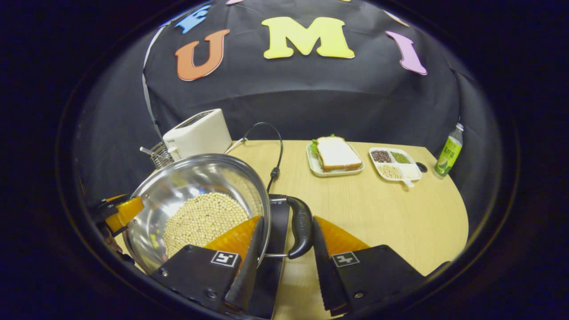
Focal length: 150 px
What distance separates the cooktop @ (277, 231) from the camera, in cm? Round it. 22 cm or so.
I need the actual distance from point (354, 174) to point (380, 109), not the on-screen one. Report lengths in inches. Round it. Around 16 in, point to point.
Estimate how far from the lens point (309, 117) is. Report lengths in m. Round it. It's 0.58 m away.
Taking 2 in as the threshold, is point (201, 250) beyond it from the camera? Yes.
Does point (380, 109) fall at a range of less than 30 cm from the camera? No.
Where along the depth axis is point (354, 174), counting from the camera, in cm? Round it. Close to 35 cm.
